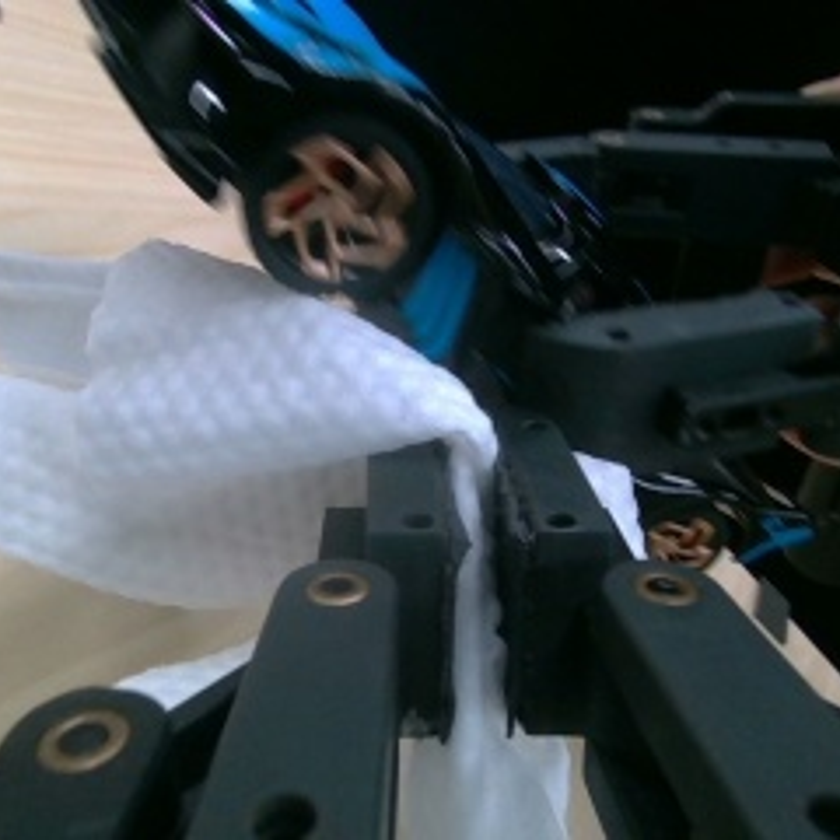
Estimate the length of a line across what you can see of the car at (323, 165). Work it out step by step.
Real size ~ 2.7 cm
Opposite edges: (255, 252), (400, 68)
Apparent size = sqrt((400 - 255)**2 + (252 - 68)**2) = 234 px
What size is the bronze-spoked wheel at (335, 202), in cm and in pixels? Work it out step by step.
Real size ~ 2.3 cm
Opposite edges: (276, 143), (412, 279)
Apparent size = sqrt((412 - 276)**2 + (279 - 143)**2) = 192 px
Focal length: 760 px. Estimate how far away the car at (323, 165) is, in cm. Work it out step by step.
Depth = focal length * real size / apparent size = 760 * 2.7 / 234 = 8.8 cm
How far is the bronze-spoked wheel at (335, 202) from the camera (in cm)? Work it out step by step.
Depth = focal length * real size / apparent size = 760 * 2.3 / 192 = 9.1 cm
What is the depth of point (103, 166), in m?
0.293
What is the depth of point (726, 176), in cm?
15.7
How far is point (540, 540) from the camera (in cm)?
6.8
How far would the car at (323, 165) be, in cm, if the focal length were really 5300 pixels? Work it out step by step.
Depth = focal length * real size / apparent size = 5300 * 2.7 / 234 = 61.2 cm
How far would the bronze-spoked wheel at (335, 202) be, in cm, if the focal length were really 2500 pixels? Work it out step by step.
Depth = focal length * real size / apparent size = 2500 * 2.3 / 192 = 29.9 cm
